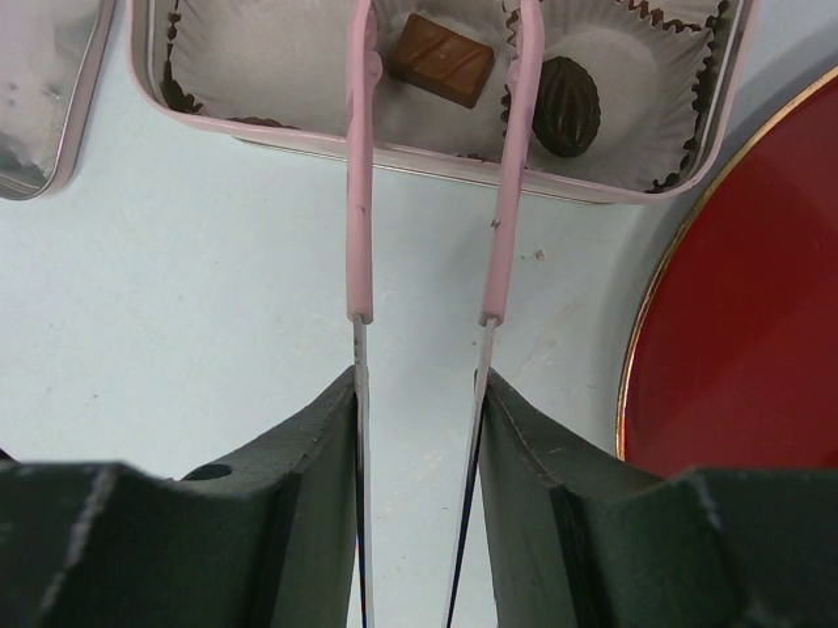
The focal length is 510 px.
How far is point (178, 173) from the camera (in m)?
0.217
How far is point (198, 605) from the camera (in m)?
0.047
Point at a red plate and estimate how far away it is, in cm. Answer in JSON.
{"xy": [731, 369], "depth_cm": 21.4}
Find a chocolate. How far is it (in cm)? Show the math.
Position in the image: (432, 58)
Endpoints: (397, 42), (484, 81)
Apparent size = sqrt((484 - 397)^2 + (81 - 42)^2) = 95 px
True size ≈ 3.4 cm
Depth = focal length * true size / apparent size = 510 * 3.4 / 95 = 18.3 cm
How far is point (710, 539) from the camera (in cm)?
3.2
